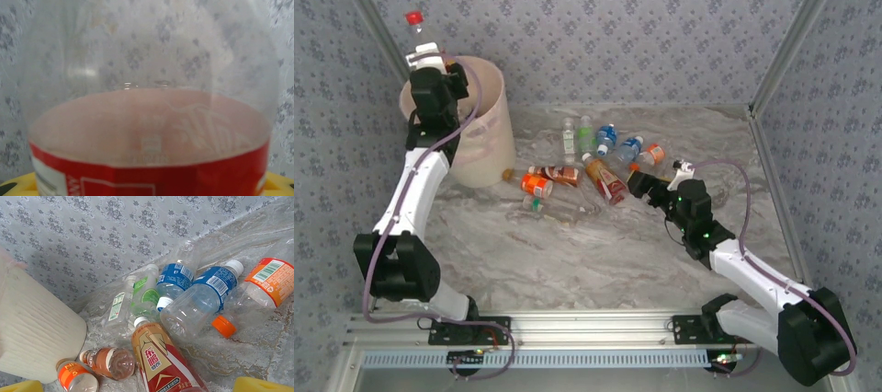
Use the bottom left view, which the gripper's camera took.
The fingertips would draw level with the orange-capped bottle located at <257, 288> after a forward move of 16 centimeters.
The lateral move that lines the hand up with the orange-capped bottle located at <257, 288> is 15 centimeters to the right.
